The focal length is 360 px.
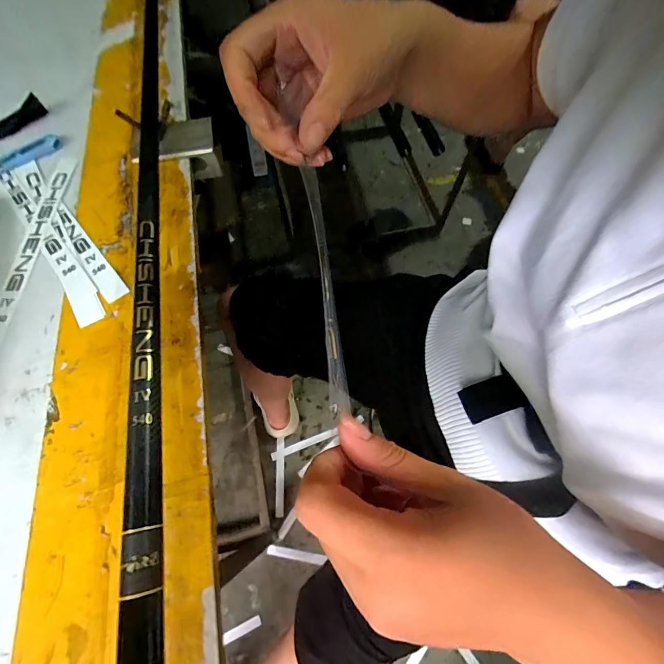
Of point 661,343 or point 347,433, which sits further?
point 661,343

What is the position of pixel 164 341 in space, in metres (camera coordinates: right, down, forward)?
(-0.134, 0.008, 0.285)

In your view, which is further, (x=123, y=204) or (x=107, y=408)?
(x=123, y=204)

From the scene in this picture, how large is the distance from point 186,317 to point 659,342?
0.314 metres

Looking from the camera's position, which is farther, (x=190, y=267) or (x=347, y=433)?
(x=190, y=267)

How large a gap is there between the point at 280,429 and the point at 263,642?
1.462ft

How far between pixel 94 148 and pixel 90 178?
0.049 metres

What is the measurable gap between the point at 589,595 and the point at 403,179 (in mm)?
1319

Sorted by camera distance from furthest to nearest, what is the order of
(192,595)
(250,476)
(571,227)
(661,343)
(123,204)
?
(250,476) → (123,204) → (571,227) → (192,595) → (661,343)

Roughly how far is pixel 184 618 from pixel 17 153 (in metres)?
0.451

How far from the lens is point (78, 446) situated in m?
0.250

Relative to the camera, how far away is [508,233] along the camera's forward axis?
1.023 ft

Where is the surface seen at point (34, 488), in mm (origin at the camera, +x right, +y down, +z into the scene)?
(-199, 105, 238)

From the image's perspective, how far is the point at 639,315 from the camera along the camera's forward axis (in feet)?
0.657

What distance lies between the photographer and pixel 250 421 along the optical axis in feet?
3.067

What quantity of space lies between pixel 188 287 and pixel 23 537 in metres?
0.200

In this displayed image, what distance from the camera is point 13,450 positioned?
0.248m

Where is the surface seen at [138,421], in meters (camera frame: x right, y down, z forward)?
(-0.121, 0.056, 0.222)

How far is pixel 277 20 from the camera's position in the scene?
0.631 feet

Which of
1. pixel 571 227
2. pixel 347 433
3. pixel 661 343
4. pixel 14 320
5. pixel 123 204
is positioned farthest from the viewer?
pixel 123 204

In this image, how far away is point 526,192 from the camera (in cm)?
29.5

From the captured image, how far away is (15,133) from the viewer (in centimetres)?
37.4

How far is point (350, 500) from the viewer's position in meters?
0.142
